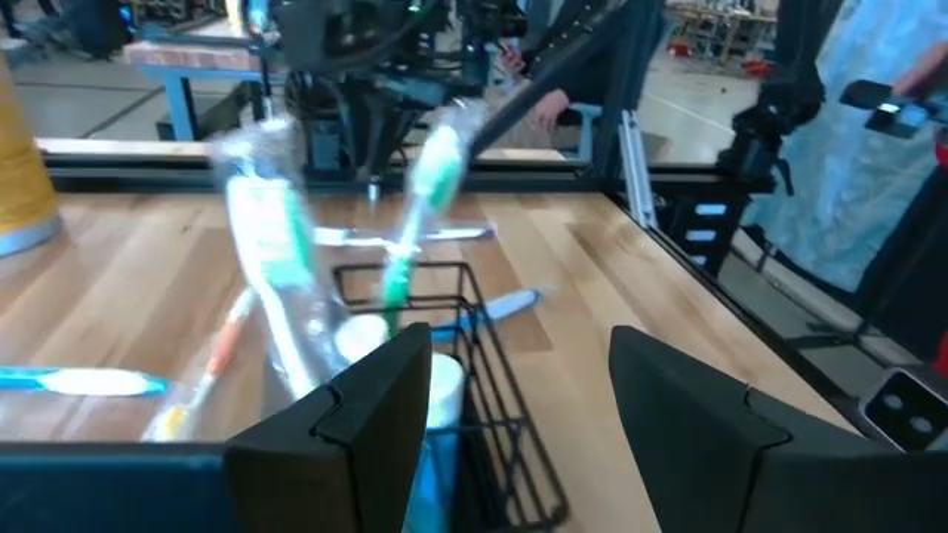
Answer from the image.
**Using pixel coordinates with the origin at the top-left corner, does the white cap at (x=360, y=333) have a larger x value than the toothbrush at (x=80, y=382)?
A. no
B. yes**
B

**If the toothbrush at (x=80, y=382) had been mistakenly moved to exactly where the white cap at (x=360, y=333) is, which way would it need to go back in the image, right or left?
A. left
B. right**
A

